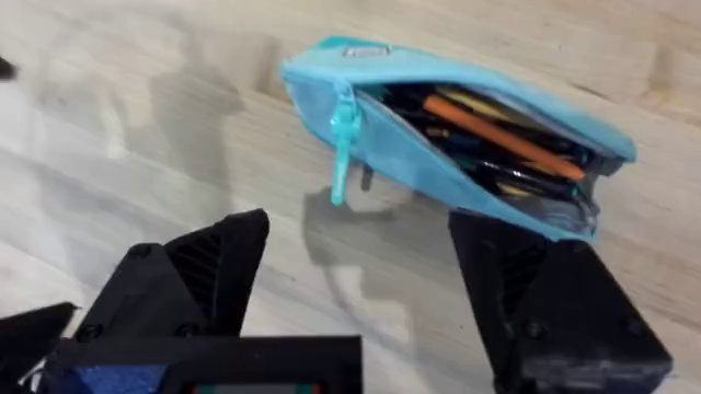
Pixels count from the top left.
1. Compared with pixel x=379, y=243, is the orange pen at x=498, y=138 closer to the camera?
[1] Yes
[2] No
1
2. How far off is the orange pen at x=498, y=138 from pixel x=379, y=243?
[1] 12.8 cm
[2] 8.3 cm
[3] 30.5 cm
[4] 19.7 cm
1
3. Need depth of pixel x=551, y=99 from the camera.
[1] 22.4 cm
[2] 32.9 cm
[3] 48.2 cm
1
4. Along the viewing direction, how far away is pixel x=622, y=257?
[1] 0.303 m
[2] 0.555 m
1
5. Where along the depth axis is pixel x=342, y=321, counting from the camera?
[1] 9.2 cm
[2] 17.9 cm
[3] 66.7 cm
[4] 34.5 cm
4
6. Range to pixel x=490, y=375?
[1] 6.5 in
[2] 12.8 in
2
